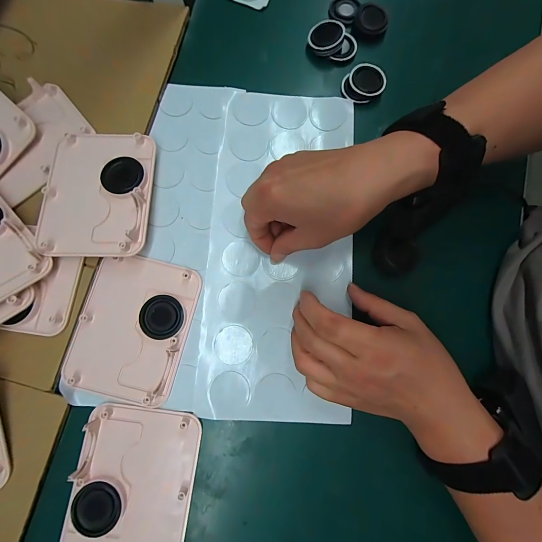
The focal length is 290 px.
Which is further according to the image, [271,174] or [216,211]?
[216,211]

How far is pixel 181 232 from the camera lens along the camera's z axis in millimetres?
285

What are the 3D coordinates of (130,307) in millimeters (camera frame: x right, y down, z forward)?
(-130, 34, 266)

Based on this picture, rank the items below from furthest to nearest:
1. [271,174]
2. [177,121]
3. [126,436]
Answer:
[177,121] → [126,436] → [271,174]

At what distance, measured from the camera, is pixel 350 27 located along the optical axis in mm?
331

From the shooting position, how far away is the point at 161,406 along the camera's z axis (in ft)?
0.83

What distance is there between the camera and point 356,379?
0.21m

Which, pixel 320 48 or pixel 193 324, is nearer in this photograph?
pixel 193 324

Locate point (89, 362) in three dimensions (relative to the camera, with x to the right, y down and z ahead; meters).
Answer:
(-0.162, 0.081, 0.257)

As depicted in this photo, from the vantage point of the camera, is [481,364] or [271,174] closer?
[271,174]

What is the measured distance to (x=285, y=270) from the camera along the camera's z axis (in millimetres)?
284

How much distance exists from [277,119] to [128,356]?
0.28 m

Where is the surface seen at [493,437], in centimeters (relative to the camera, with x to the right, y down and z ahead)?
(15.9, 11.9, 20.5)

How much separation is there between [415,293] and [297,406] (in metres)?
0.16

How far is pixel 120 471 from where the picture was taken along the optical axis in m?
0.24

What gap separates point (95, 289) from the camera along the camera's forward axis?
26.8 cm

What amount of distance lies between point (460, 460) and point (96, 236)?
1.135 feet

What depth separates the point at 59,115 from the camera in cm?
29.6

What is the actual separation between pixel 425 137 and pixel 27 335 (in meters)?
0.36

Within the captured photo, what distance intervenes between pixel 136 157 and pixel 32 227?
0.394 feet

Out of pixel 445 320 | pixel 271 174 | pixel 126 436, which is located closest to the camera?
pixel 271 174

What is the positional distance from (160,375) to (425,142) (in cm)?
27.6

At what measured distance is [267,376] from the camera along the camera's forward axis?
0.26m
